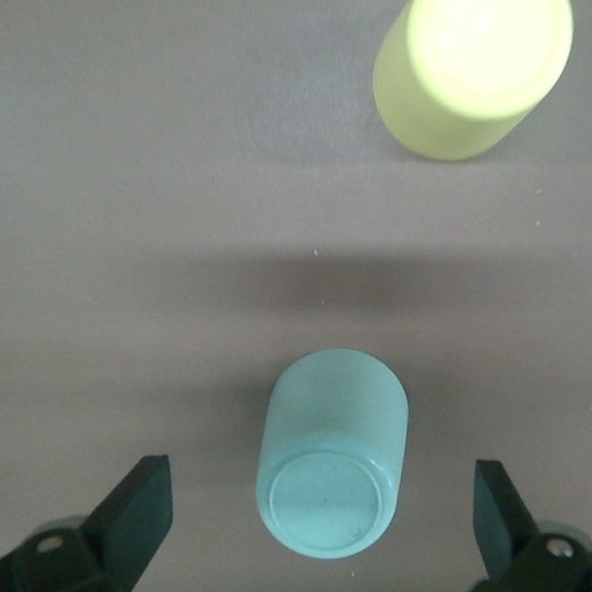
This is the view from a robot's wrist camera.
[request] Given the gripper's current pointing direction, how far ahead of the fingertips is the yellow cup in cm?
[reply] 2
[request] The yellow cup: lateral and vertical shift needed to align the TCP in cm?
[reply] right: 5, then up: 14
